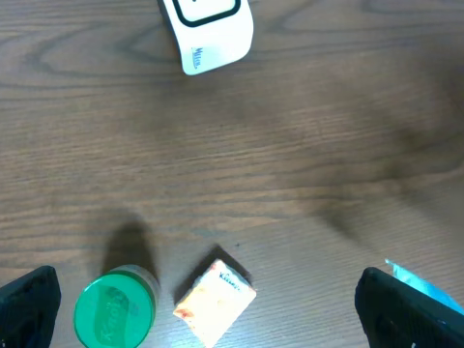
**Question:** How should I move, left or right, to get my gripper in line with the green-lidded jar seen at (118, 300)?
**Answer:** left

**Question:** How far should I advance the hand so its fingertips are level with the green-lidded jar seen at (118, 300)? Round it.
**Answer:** 0.12 m

